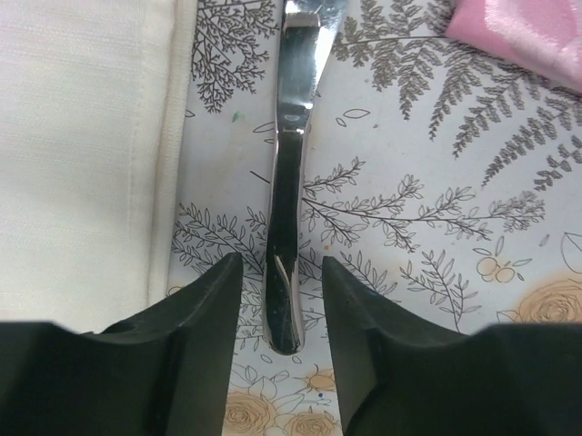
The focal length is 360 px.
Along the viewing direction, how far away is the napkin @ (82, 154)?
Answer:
Somewhere near 13.5 centimetres.
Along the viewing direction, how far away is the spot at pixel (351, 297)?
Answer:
Somewhere near 9.7 centimetres.
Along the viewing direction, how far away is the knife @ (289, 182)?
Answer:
Somewhere near 13.9 centimetres.
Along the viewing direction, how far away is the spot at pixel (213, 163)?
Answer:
Somewhere near 13.9 centimetres.
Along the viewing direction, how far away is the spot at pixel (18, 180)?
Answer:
Somewhere near 14.0 centimetres.
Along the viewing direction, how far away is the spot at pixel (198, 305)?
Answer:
Somewhere near 9.1 centimetres.
